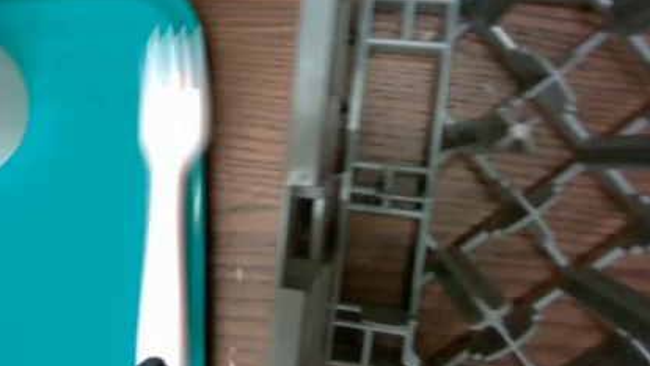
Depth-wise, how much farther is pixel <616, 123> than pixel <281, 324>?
3.4 in

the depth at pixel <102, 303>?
10.0 in

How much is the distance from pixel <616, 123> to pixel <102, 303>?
10.1 in

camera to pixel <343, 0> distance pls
5.8 in

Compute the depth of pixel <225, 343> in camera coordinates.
9.9 in

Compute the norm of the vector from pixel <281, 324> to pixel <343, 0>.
3.7 in

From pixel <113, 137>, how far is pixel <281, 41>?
3.8 in

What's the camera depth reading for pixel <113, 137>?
9.7 in

